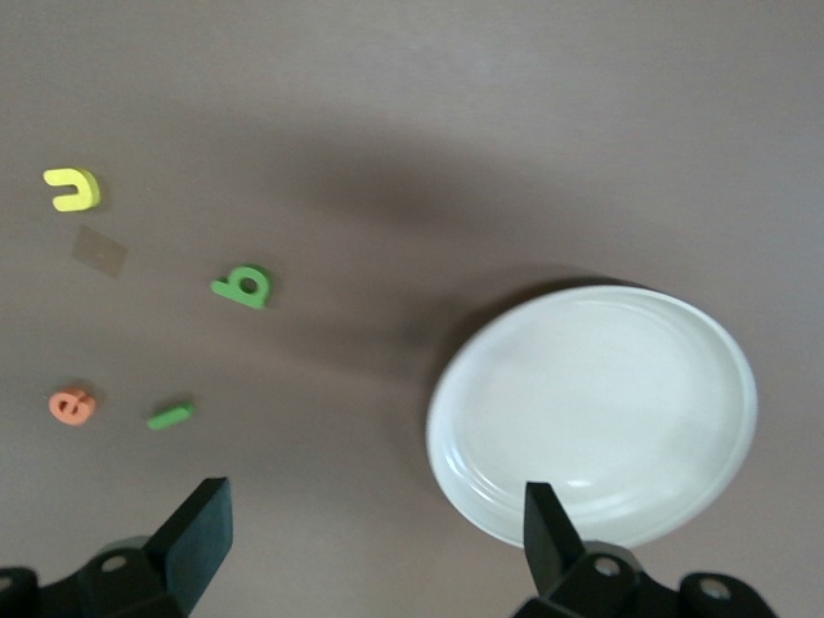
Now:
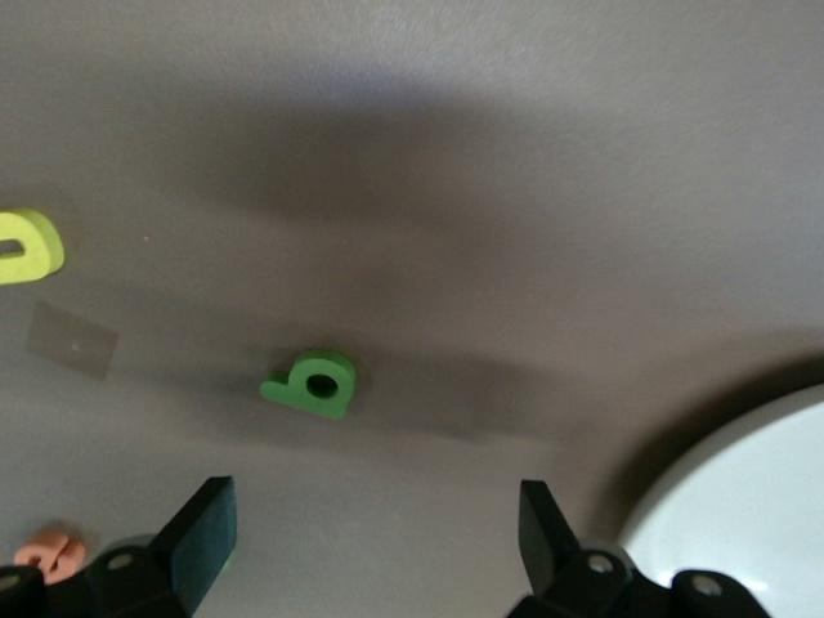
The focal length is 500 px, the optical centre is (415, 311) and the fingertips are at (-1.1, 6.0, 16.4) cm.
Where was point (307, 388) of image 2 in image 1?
[239, 286]
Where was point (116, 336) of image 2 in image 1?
[126, 250]
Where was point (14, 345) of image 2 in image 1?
[62, 251]
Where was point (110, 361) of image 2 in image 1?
[120, 265]
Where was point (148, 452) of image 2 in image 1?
[139, 329]
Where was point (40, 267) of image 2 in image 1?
[85, 202]
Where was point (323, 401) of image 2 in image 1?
[248, 295]
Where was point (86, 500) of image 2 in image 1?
[98, 364]
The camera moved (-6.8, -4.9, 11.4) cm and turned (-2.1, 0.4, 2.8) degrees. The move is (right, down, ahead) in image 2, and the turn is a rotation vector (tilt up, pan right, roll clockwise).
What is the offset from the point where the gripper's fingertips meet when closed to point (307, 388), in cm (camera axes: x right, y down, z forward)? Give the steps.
In image 1: (239, 286)
Lens distortion: small
With the camera's turn undone = (239, 286) rotated by (2.1, -0.4, -2.8) degrees = (233, 276)
Disparity in y = 276 − 388 = -112 px
Pixels from centre = 276 − 311 = -35 px
Depth = (focal length × move down − pixels from centre × move ahead) ÷ disparity = (500 × (-4.9) − (-35) × 11.4) ÷ (-112) = (-2450 − (-399)) ÷ (-112) = -2051 ÷ (-112) = 18.3 cm
Right of the camera = (x − centre x) × depth ÷ focal length = (307 − 415) × 18.3 ÷ 500 = -4.0 cm
Down from the camera = (y − centre y) × depth ÷ focal length = (388 − 311) × 18.3 ÷ 500 = 2.8 cm
Offset = (right, down, depth) − fingertips = (-4.0, 2.8, 18.3) − (-1.1, 6.0, 16.4) = (-2.9, -3.2, 1.9) cm
Between the fingers? no
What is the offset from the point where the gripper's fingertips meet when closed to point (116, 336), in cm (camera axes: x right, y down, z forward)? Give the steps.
In image 1: (126, 250)
Lens distortion: small
With the camera's turn undone = (126, 250) rotated by (2.1, -0.4, -2.8) degrees = (117, 245)
Disparity in y = 245 − 336 = -91 px
Pixels from centre = 245 − 311 = -66 px
Depth = (focal length × move down − pixels from centre × move ahead) ÷ disparity = (500 × (-4.9) − (-66) × 11.4) ÷ (-91) = (-2450 − (-752.4)) ÷ (-91) = -1697.6 ÷ (-91) = 18.7 cm
Right of the camera = (x − centre x) × depth ÷ focal length = (116 − 415) × 18.7 ÷ 500 = -11.2 cm
Down from the camera = (y − centre y) × depth ÷ focal length = (336 − 311) × 18.7 ÷ 500 = 0.9 cm
Offset = (right, down, depth) − fingertips = (-11.2, 0.9, 18.7) − (-1.1, 6.0, 16.4) = (-10.1, -5.1, 2.3) cm
Between the fingers? no
